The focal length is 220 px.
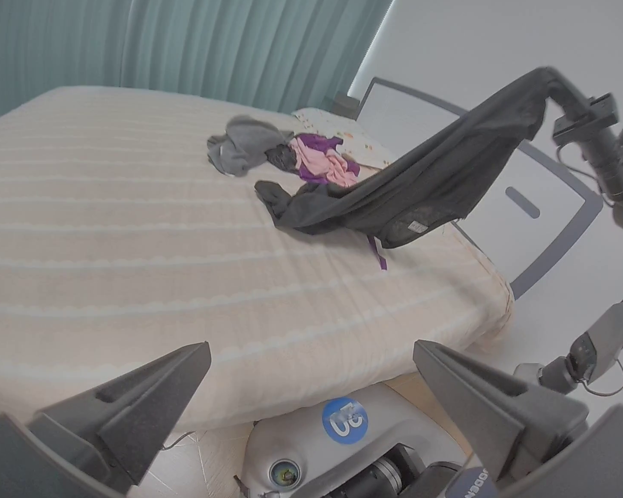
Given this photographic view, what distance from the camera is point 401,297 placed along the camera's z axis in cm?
42.2

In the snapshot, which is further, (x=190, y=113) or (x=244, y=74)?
(x=244, y=74)

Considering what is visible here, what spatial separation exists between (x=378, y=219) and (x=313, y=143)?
1.285ft

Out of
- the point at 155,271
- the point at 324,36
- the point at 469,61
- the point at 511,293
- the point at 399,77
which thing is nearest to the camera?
the point at 155,271

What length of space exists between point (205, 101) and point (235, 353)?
127.4cm

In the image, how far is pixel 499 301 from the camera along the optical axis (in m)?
0.573

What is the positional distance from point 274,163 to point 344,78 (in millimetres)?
1455

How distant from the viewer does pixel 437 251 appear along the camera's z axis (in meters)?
0.631

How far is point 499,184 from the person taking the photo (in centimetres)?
64.9

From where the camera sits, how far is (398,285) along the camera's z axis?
17.56 inches

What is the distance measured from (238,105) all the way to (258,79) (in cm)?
41.2

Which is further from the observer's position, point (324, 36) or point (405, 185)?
point (324, 36)

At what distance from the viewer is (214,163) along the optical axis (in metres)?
0.509

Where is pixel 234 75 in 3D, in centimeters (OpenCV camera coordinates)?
(-54.4, -121.0, 124.4)

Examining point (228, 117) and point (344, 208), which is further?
point (228, 117)

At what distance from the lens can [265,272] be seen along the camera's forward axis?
1.155 ft

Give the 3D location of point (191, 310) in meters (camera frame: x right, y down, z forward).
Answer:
(-0.154, 0.081, 0.262)

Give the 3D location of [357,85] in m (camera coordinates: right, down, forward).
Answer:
(0.360, -1.265, 1.455)

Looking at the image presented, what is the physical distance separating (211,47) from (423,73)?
4.392 ft

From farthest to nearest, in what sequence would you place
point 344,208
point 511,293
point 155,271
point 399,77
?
point 399,77
point 511,293
point 344,208
point 155,271

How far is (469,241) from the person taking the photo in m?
0.764

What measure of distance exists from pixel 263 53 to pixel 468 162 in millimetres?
1640

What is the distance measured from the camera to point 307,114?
119.9 cm
